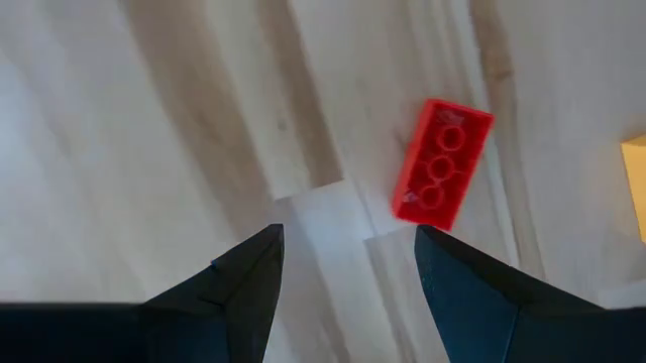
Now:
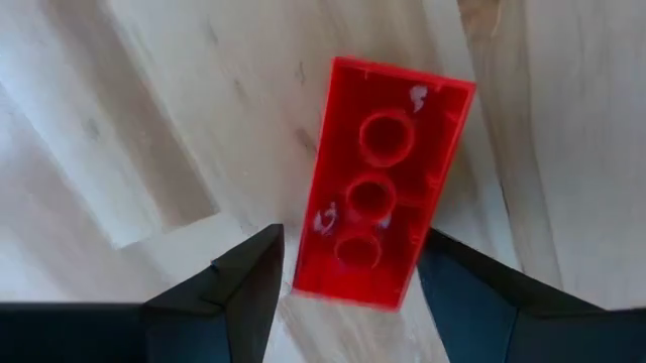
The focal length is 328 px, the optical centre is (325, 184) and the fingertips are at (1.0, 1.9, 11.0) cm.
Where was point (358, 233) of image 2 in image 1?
[433, 186]
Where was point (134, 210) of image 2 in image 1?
[292, 176]
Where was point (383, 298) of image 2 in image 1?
[442, 224]
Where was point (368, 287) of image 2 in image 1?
[435, 217]
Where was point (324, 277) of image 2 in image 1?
[412, 211]
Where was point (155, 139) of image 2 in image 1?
[316, 134]
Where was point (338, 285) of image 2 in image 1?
[419, 216]
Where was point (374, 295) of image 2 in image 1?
[438, 221]
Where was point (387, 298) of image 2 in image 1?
[444, 224]
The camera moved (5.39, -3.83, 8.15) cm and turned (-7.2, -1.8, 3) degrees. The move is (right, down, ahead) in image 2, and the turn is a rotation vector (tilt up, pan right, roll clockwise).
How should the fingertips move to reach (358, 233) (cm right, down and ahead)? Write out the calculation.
Match in image 1: (433, 186)
Lens distortion: small
Corrected for the turn = (433, 186) rotated by (7.2, 1.8, -3) degrees = (444, 138)
Shift in y = 138 - 233 = -95 px
Pixels from centre = 138 - 184 = -46 px
Depth = (focal length · move down - pixels from centre · move ahead) / shift = (328 · (-3.83) - (-46) · 8.15) / (-95) = (-1256.24 - (-374.9)) / (-95) = -881.34 / (-95) = 9.3 cm
Right of the camera = (x - centre x) · depth / focal length = (358 - 325) · 9.3 / 328 = 0.9 cm
Down from the camera = (y - centre y) · depth / focal length = (233 - 184) · 9.3 / 328 = 1.4 cm
Offset = (right, down, depth) - fingertips = (0.9, 1.4, 9.3) - (1.0, 1.9, 11.0) = (-0.1, -0.5, -1.7) cm
Would closing now pinch that exact spot? maybe
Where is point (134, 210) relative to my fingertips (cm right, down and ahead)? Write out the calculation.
Match in image 1: (292, 176)
Lens distortion: small
Corrected for the turn = (292, 176) rotated by (7.2, 1.8, -3) degrees = (301, 136)
Shift in x = 301 - 134 = 167 px
Pixels from centre = 301 - 325 = -24 px
Depth = (focal length · move right - pixels from centre · move ahead) / shift = (328 · 5.39 - (-24) · 8.15) / 167 = (1767.92 - (-195.6)) / 167 = 1963.52 / 167 = 11.8 cm
Right of the camera = (x - centre x) · depth / focal length = (134 - 325) · 11.8 / 328 = -6.9 cm
Down from the camera = (y - centre y) · depth / focal length = (210 - 184) · 11.8 / 328 = 0.9 cm
Offset = (right, down, depth) - fingertips = (-6.9, 0.9, 11.8) - (1.0, 1.9, 11.0) = (-7.9, -1.0, 0.8) cm
Would closing now pinch that exact spot? no
